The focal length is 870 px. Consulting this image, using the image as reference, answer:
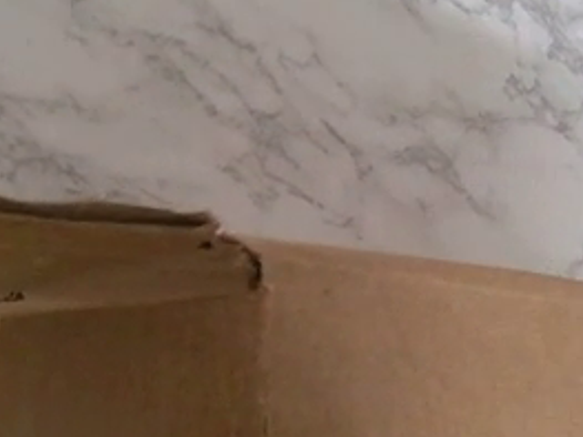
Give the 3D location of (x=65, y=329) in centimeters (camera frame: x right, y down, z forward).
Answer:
(-2.8, 1.4, 10.6)

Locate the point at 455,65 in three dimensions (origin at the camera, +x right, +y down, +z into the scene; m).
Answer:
(0.067, -0.062, 0.368)

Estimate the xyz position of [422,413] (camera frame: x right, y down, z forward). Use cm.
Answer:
(1.5, 2.3, 10.0)

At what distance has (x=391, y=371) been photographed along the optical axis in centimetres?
9.8

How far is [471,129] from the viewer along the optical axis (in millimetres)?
370

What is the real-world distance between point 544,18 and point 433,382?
0.35m

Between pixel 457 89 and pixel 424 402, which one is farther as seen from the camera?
pixel 457 89

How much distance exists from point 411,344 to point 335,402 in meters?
0.01

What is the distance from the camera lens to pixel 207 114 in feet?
0.92

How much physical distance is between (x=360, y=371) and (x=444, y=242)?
0.859 feet

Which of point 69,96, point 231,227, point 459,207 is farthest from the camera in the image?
point 459,207

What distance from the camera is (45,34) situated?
0.811ft

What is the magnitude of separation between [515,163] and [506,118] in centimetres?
2.0

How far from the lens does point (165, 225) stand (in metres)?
0.08

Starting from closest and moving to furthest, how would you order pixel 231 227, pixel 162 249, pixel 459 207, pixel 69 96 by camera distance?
pixel 162 249 → pixel 69 96 → pixel 231 227 → pixel 459 207

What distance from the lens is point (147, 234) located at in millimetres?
77

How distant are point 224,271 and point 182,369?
12 millimetres

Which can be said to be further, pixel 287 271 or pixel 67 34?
pixel 67 34

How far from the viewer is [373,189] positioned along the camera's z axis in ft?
1.07

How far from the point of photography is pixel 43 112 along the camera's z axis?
0.24 meters

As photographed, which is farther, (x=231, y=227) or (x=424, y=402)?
(x=231, y=227)

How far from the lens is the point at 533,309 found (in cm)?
11.9

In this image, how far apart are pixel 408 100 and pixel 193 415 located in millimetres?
272
